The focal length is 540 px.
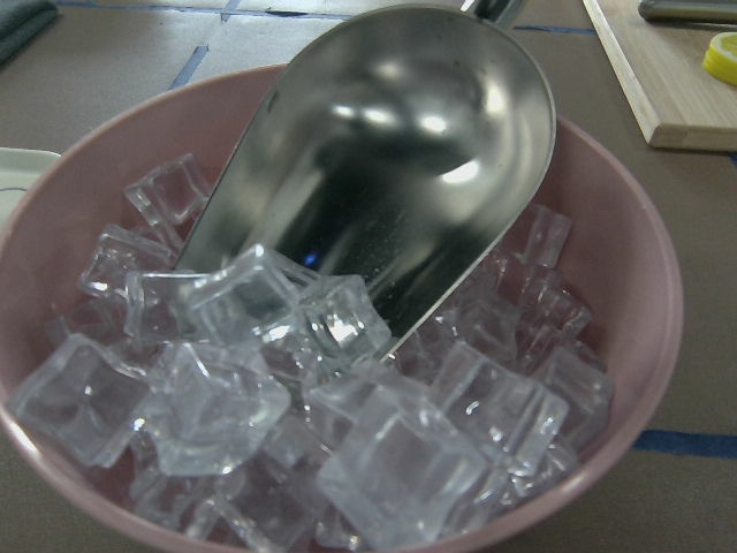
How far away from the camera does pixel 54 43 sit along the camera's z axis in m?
0.455

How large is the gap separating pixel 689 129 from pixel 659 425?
8.69 inches

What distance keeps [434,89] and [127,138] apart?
0.118 meters

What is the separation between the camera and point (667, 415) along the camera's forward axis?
0.226 meters

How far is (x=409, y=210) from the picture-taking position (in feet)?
0.641

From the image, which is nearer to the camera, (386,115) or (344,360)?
(344,360)

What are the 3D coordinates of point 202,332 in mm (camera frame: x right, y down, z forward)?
(-51, 16, 165)

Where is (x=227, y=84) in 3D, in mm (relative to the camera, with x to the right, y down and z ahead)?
(-60, -83, 228)

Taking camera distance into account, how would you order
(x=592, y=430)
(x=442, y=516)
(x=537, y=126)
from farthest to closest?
(x=537, y=126)
(x=592, y=430)
(x=442, y=516)

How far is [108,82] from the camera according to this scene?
409 mm

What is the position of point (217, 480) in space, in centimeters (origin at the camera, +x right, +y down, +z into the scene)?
(-3.8, 5.0, 13.4)

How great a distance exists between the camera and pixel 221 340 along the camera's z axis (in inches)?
6.45

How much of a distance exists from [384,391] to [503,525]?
0.139 feet

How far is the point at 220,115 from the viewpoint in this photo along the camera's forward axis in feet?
0.757

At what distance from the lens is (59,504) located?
19.9 cm

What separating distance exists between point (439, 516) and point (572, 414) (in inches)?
2.05

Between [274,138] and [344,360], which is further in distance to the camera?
[274,138]

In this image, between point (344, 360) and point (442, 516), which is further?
point (344, 360)

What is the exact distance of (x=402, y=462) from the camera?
12.7 centimetres

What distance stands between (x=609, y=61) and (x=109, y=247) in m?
0.418

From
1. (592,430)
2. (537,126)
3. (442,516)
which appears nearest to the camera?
(442,516)

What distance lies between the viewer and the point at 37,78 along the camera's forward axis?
412 mm

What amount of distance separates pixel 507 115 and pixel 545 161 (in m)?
0.024
